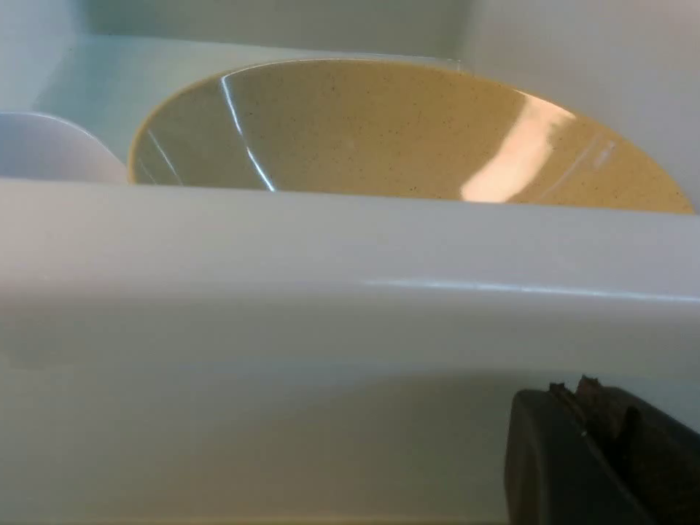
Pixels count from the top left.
What's the length of the vector from the spot at pixel (608, 297) to the spot at pixel (638, 432) (centimetres)? Answer in JSON.
Answer:
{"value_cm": 2.7}
Tell me how far into the scene the spot at pixel (50, 104) sits, measured from the camera. [centimetres] Answer in JSON.
Answer:
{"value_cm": 46.7}
Distance of the spot at pixel (638, 432) from the lens (centimetres)? Answer in JSON.
Answer:
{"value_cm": 9.7}
